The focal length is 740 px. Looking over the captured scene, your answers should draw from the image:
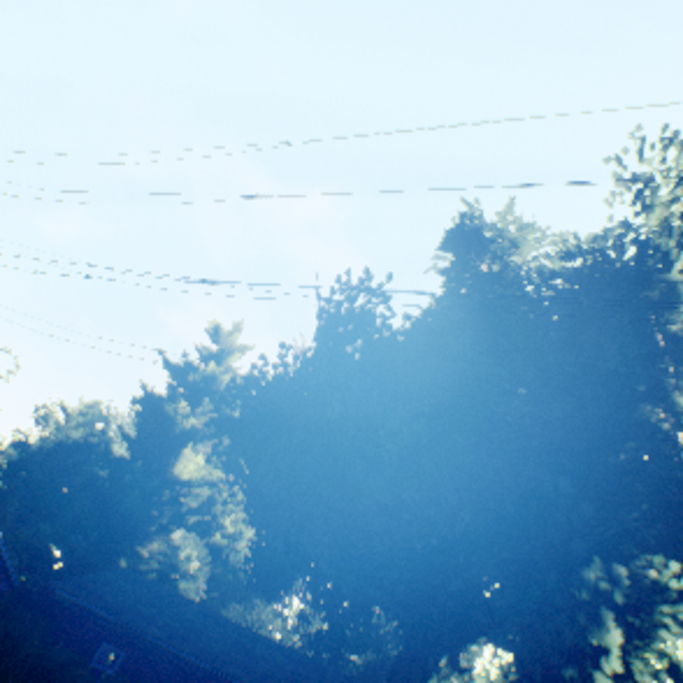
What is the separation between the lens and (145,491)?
45.4 m

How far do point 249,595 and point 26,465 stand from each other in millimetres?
26762

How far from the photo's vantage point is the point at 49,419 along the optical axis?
68622 mm

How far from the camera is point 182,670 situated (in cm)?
2928

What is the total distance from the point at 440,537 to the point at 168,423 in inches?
902

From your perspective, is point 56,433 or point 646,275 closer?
point 646,275

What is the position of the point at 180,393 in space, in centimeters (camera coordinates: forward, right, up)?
(4854, -1069, -339)

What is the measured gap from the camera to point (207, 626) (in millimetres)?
32512

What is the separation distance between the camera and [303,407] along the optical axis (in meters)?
36.7

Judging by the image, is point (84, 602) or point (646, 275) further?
point (84, 602)

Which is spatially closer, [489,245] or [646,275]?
[646,275]

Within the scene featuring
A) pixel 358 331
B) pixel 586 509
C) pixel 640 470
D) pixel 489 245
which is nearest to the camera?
pixel 586 509

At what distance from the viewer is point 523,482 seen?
26.8 m

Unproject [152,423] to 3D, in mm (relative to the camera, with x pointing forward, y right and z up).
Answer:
(47697, -12284, -5263)

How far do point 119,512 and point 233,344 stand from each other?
534 inches

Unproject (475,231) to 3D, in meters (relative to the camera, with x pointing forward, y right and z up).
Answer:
(38.59, 6.80, 5.74)

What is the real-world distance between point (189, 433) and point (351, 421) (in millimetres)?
17188

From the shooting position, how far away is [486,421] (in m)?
27.4

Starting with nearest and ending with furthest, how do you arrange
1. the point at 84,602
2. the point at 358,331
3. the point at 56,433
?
the point at 358,331 → the point at 84,602 → the point at 56,433

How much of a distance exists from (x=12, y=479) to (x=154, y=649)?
4083cm

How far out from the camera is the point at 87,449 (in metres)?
63.2

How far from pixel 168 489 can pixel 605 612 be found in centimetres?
2910

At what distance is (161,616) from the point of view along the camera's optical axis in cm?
3118
